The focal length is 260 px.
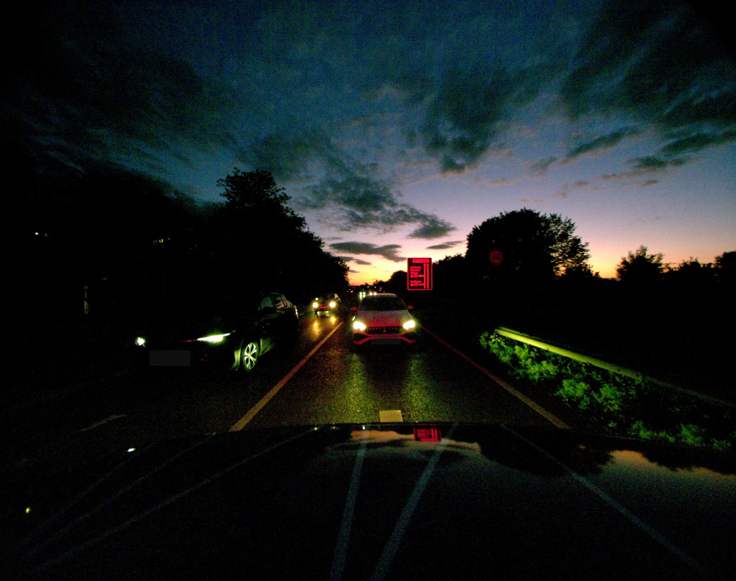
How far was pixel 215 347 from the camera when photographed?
4.38 metres

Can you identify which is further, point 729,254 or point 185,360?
point 729,254

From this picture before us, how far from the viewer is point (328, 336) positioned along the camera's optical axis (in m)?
9.65

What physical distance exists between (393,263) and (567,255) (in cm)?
1881

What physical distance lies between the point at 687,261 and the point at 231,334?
77.0 metres

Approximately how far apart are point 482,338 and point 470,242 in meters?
36.6

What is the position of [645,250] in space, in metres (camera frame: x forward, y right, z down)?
(27.92, 29.83, -4.66)

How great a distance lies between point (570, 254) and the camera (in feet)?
89.4

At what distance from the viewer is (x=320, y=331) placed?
11.1 metres

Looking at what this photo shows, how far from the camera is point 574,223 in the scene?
2878 centimetres

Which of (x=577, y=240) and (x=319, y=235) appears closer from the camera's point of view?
(x=577, y=240)

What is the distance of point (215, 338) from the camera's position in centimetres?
441

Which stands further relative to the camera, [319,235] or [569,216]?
[319,235]

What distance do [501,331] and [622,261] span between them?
3668cm

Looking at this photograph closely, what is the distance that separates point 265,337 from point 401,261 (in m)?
21.9

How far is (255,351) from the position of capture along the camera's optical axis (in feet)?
17.5

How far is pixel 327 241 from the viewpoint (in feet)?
203

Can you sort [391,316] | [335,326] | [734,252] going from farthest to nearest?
[734,252]
[335,326]
[391,316]

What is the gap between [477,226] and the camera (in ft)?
124

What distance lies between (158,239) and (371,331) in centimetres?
4968

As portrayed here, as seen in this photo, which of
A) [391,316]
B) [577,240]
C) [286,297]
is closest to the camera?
[391,316]

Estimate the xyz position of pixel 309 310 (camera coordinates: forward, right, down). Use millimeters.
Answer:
(23402, -5413, 1565)

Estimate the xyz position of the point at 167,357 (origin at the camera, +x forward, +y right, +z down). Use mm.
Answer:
(4065, -3185, 1015)
